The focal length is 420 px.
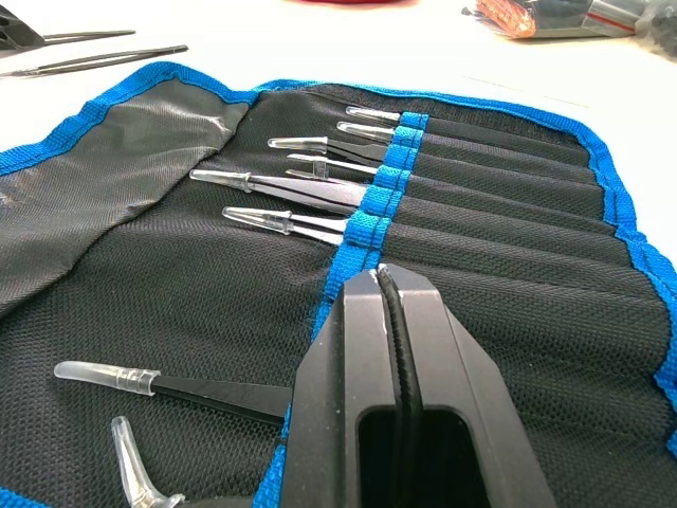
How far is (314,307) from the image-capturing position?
4.08 inches

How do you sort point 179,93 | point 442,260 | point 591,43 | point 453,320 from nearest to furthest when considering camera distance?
point 453,320 → point 442,260 → point 179,93 → point 591,43

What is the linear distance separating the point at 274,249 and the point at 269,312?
0.021 meters

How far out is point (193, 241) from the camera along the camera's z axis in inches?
4.67

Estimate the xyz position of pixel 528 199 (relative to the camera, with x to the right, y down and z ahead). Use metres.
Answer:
(0.068, -0.018, 0.146)

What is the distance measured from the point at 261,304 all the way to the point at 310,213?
0.048 metres

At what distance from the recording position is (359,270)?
0.348 ft

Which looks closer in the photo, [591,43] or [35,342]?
[35,342]

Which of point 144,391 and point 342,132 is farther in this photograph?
point 342,132

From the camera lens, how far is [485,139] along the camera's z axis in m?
0.192

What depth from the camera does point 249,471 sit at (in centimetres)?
7.9

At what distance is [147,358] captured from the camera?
0.318 feet

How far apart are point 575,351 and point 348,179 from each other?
12.6 cm

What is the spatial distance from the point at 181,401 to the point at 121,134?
0.456 ft

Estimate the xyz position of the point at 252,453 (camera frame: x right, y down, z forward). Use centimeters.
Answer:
(-1.7, 4.0, 8.1)

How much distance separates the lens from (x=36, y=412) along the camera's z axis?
0.086 m

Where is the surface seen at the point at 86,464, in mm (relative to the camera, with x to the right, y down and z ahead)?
(-50, 42, 80)

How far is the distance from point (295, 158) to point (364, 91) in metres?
0.105

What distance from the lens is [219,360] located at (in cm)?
9.6

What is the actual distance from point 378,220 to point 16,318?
0.101 meters

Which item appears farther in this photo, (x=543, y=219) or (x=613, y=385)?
(x=543, y=219)

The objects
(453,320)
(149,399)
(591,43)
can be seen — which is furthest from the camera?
(591,43)

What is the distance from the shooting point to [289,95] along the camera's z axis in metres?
0.251
